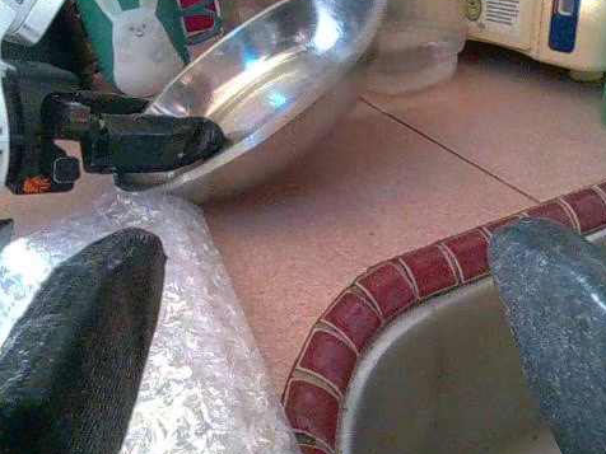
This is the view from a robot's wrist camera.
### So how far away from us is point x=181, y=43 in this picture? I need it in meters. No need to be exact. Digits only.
0.41

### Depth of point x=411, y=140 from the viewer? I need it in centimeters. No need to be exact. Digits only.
29

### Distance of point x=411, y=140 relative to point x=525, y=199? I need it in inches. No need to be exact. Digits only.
3

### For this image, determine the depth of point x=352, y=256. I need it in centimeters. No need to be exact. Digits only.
20

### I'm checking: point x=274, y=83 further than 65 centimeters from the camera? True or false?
false

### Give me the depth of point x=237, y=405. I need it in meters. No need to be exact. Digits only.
0.13

